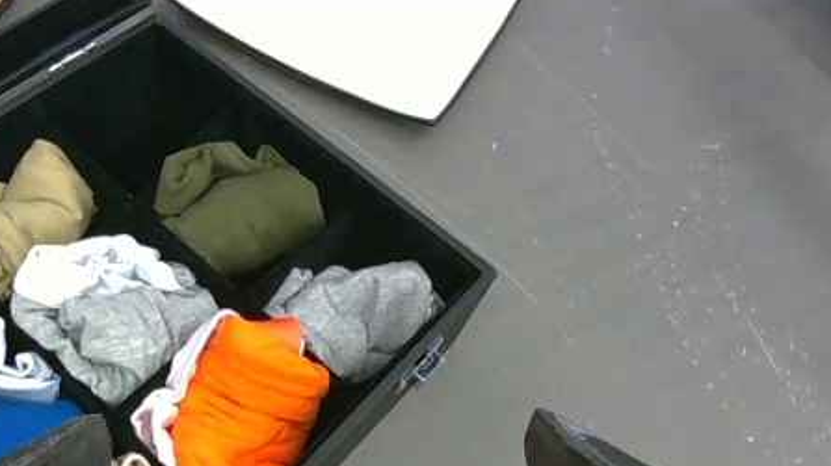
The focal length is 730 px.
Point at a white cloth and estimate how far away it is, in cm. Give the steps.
Location: (103, 264)
Edges: (14, 280), (159, 260)
Size in pixels = √((159 - 14)² + (280 - 260)²) = 146 px
Actual size ≈ 6.8 cm
Depth = focal length · actual size / size in pixels = 730 · 6.8 / 146 = 34.0 cm
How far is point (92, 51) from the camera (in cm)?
38.8
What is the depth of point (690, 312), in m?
0.44
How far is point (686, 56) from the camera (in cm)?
54.3
